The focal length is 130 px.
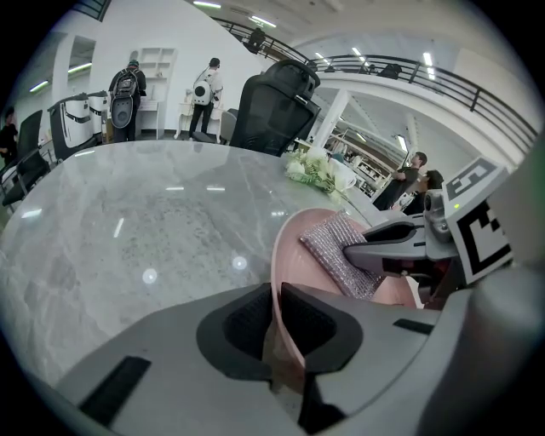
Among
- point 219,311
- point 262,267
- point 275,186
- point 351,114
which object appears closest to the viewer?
point 219,311

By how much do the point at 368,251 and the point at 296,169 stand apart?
235mm

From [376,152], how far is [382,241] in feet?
17.232

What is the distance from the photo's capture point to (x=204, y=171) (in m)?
0.218

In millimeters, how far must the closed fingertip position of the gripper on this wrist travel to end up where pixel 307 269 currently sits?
48

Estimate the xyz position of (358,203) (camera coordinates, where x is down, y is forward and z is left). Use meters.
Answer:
(-0.061, 0.431, -0.309)

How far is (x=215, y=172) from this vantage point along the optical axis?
0.746 ft

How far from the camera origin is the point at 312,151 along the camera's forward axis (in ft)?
1.111

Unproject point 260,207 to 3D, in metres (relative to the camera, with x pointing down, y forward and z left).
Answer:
(-0.020, 0.202, 0.024)

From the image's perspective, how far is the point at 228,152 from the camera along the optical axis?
0.326 metres

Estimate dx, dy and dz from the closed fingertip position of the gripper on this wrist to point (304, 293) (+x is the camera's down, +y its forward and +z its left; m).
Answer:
(0.002, -0.021, -0.014)

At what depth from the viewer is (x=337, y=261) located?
0.154m

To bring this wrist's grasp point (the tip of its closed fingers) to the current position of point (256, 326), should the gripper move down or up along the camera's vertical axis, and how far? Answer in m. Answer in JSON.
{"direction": "down", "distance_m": 0.021}

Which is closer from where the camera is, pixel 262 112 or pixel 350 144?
pixel 262 112

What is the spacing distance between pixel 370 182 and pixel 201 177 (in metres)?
3.701

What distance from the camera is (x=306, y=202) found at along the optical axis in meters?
0.275

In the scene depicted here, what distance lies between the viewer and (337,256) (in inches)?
6.24

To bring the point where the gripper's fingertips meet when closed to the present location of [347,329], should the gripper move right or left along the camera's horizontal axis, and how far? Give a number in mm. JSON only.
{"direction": "right", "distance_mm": 24}

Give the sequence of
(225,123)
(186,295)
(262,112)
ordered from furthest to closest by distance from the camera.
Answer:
(225,123) → (262,112) → (186,295)

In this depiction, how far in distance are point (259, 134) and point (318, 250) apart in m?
0.703

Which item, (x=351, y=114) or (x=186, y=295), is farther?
(x=351, y=114)

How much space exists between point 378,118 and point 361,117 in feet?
1.919

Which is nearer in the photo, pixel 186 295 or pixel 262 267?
pixel 186 295

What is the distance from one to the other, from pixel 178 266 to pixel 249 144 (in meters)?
0.727

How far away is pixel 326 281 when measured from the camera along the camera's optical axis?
14.6 centimetres

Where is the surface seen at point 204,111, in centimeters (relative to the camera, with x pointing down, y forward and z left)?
(-211.2, 185.1, 136.4)

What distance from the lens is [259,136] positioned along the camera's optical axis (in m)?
0.634
